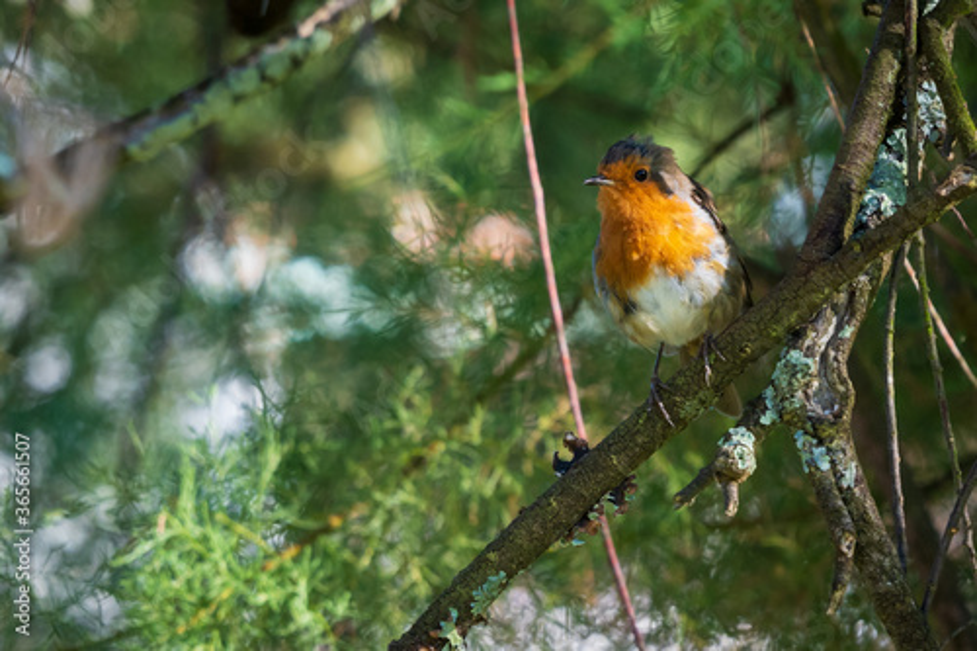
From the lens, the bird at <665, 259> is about 710mm away.
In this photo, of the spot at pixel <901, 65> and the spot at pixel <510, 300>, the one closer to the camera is the spot at pixel <901, 65>.
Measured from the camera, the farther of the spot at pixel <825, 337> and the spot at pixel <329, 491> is the spot at pixel <329, 491>.
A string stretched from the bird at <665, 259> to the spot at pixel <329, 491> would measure 231mm.
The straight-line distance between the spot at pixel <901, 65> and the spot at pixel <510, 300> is 337mm.
